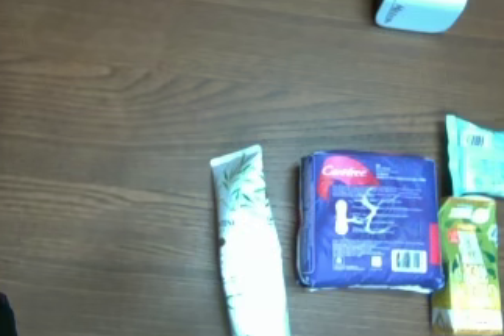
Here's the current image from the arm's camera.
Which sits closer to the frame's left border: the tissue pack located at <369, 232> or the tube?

the tube

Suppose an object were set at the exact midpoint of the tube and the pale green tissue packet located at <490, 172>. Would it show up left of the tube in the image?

no

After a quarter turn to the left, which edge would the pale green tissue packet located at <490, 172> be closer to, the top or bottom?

top

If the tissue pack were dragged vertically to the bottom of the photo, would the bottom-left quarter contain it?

no

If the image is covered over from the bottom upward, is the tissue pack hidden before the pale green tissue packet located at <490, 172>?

yes

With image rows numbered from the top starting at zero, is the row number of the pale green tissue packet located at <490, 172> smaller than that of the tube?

yes

